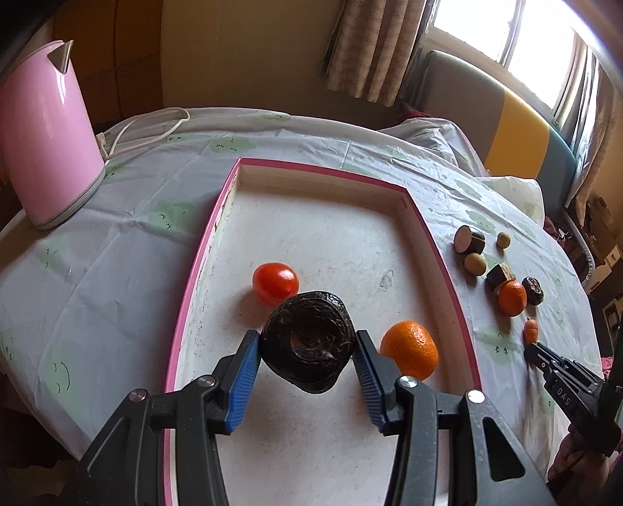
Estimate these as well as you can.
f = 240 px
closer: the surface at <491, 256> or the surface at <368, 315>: The surface at <368, 315>.
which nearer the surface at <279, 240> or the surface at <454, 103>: The surface at <279, 240>.
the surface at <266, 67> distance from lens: 876 mm.
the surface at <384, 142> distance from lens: 366 mm.
